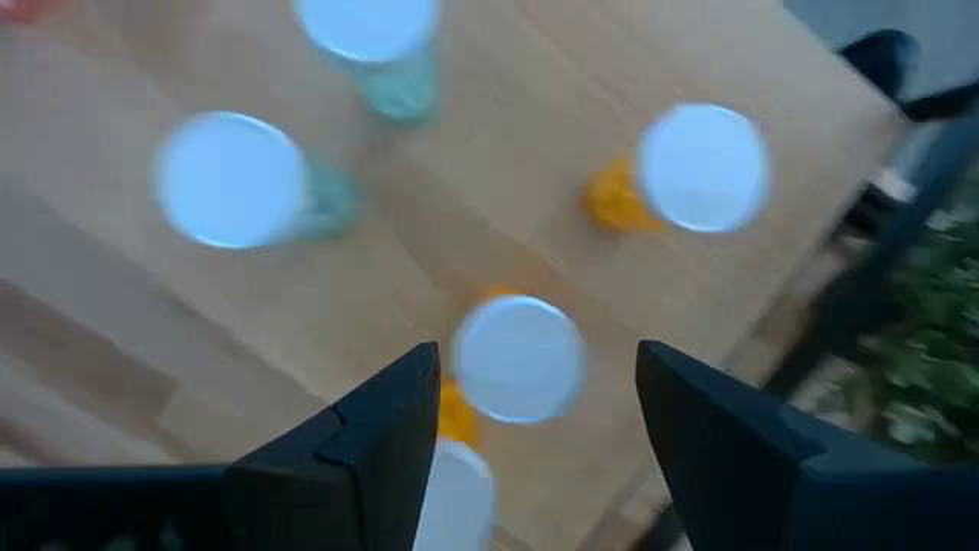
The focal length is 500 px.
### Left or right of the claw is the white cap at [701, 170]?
right

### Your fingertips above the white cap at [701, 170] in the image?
no

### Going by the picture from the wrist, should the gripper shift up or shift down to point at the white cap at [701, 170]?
up

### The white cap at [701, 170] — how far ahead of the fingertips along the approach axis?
about 0.7cm

